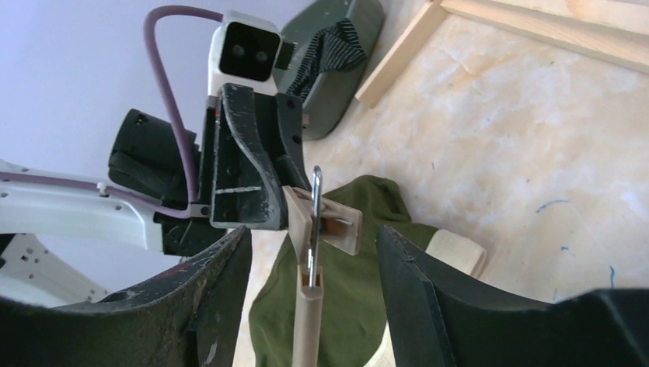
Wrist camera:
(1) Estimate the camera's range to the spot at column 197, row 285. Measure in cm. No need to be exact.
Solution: 8 centimeters
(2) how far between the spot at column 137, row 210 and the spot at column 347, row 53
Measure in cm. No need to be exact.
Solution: 28 centimeters
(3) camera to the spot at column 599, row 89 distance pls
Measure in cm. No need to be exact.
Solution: 20 centimeters
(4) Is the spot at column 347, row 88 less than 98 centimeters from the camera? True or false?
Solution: true
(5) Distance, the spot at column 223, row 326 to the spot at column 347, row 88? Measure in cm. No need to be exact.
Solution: 38 centimeters
